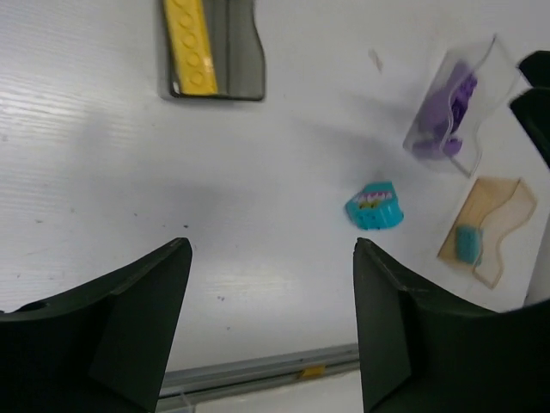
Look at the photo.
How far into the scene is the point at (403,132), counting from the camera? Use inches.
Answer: 17.9 inches
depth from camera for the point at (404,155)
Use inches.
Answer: 18.3 inches
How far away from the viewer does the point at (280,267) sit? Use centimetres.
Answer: 40.5 centimetres
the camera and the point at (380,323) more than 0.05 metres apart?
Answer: Yes
